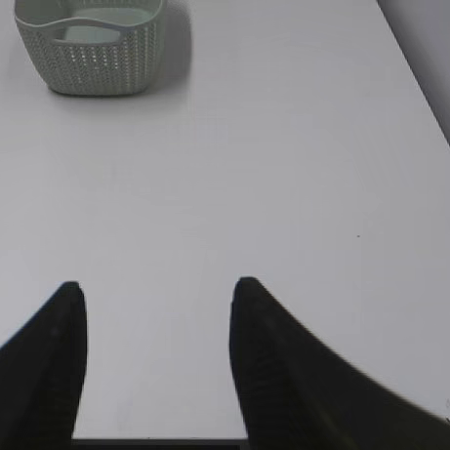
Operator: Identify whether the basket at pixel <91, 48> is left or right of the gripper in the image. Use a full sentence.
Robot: The side of the gripper that the basket at pixel <91, 48> is on is the left.
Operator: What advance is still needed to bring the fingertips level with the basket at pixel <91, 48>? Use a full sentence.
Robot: The axial distance from the jaws to the basket at pixel <91, 48> is 0.385m.
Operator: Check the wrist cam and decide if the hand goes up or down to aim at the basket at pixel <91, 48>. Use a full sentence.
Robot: For pointing at the basket at pixel <91, 48>, the required shift in the wrist image is up.
